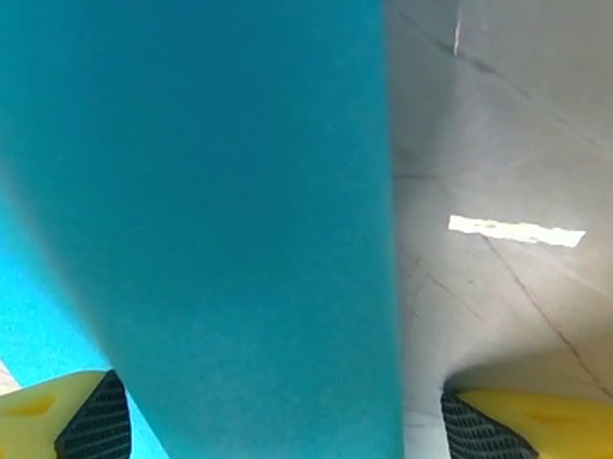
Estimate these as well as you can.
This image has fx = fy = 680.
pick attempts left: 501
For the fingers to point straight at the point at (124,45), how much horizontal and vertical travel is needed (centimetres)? Left 1.6 cm and up 5.5 cm.
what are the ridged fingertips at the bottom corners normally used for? gripping things
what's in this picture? a close-up of a big plain blue object beside a grey surface with cracks or veins and a pale strip on it, with yellow and black gripper fingers at the bottom corners.
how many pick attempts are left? 501 pick attempts
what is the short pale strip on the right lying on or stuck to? the grey surface
